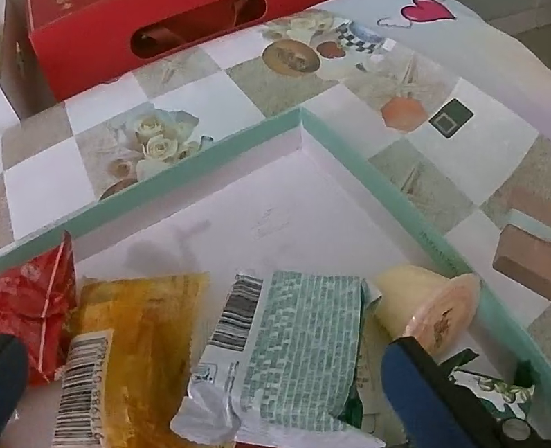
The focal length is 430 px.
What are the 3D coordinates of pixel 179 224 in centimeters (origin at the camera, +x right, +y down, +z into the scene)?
(-5.3, 0.1, 23.3)

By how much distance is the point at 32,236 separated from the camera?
23.8 centimetres

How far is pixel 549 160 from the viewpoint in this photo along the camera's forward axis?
7.91 inches

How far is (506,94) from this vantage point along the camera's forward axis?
0.275 m

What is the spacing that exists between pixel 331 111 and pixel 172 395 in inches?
8.07

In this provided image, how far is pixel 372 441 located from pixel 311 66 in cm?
26.5

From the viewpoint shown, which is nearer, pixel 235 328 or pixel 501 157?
pixel 235 328

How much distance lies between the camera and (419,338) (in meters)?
0.154

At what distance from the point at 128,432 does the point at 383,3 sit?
397 mm

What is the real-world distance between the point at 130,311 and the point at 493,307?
151mm

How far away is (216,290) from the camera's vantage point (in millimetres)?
209

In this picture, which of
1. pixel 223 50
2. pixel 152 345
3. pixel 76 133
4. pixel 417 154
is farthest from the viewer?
pixel 223 50

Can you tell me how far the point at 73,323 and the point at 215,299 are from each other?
0.239 ft

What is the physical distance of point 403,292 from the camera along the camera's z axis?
161 millimetres

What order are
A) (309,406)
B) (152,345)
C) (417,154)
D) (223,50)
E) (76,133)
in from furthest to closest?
1. (223,50)
2. (76,133)
3. (417,154)
4. (152,345)
5. (309,406)

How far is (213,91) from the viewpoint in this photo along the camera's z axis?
29.9 centimetres

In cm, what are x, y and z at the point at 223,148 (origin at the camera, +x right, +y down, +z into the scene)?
(-2.9, -4.2, 23.5)

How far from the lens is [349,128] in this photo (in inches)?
10.47

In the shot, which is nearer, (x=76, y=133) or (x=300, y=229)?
(x=300, y=229)

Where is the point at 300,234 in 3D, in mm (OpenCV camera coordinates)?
(13, 5, 224)

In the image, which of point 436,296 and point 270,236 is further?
point 270,236

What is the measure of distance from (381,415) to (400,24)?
31.0 cm

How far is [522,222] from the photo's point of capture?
0.203 m
